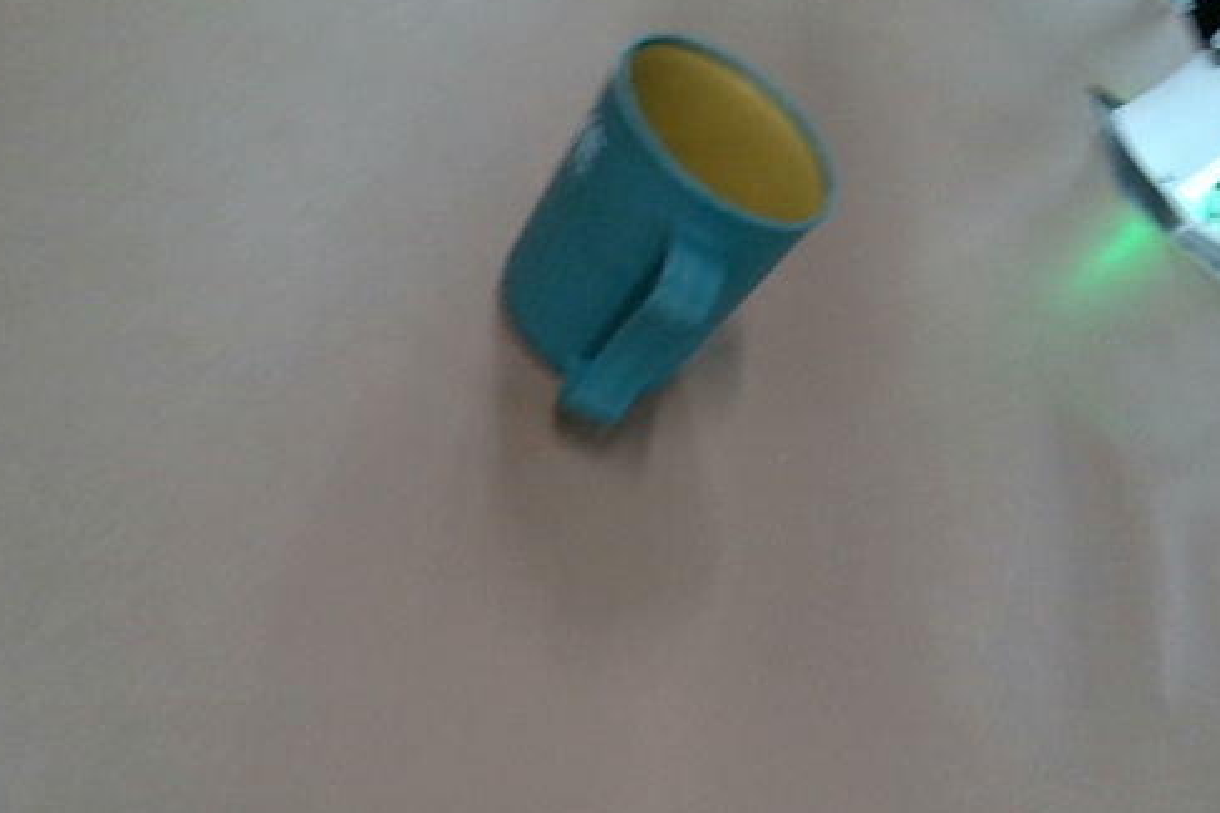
Prompt: Guess the length of the cup at pixel <661, 222>. (in cm)
Response: 12.0

Prompt: Grasp planning: width of the cup at pixel <661, 222> (cm)?
Response: 7.1

Prompt: depth of the cup at pixel <661, 222>
(in cm)
Response: 28.3

